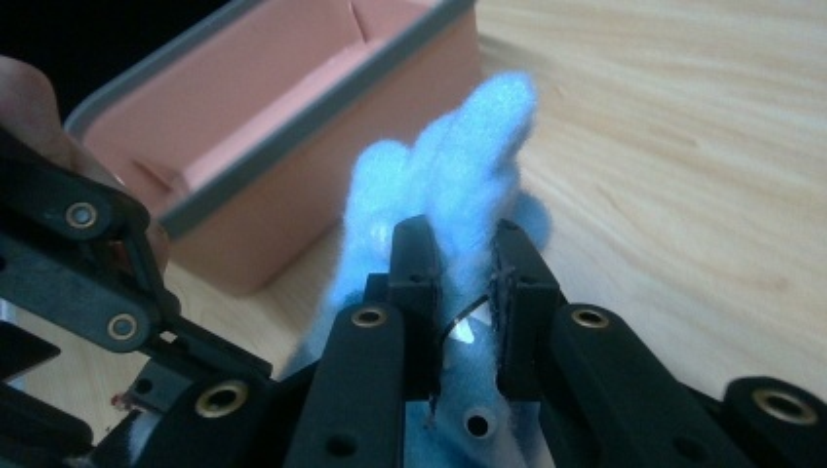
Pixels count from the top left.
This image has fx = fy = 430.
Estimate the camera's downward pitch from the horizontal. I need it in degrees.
51
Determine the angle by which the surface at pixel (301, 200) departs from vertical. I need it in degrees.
6
